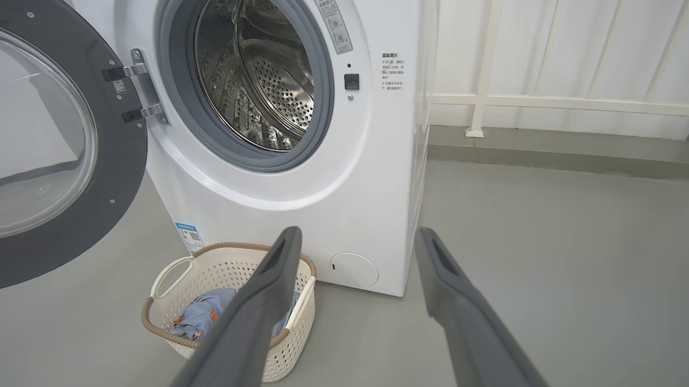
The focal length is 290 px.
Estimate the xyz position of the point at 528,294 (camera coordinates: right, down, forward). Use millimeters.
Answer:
(385, 214, 596)

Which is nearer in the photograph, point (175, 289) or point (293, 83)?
point (175, 289)

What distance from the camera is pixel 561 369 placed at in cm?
46.6

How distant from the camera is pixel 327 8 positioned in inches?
14.12

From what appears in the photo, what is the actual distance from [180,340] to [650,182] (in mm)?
1364

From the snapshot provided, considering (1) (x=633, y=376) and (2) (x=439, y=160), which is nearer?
(1) (x=633, y=376)

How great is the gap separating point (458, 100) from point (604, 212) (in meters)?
0.58

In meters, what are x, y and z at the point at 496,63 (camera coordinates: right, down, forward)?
(0.554, -0.474, 1.026)

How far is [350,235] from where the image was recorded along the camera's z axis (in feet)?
1.76

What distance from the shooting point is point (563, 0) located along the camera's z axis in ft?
2.80

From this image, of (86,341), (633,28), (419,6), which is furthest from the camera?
(633,28)

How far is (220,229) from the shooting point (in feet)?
2.13

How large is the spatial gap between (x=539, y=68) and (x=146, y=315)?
131.4 cm

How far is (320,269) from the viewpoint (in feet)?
2.03

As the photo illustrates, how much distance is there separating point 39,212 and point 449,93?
1.17 meters

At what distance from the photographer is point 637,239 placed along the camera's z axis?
0.70 metres

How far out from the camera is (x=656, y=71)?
0.87 meters

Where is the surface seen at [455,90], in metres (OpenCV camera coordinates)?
(0.433, -0.400, 1.108)

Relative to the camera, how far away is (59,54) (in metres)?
0.38

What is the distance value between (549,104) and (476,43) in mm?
337

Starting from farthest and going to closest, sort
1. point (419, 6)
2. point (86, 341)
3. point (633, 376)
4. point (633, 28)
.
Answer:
point (633, 28)
point (86, 341)
point (633, 376)
point (419, 6)

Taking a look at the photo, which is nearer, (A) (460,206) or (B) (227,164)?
(B) (227,164)

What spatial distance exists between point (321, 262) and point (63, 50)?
540mm
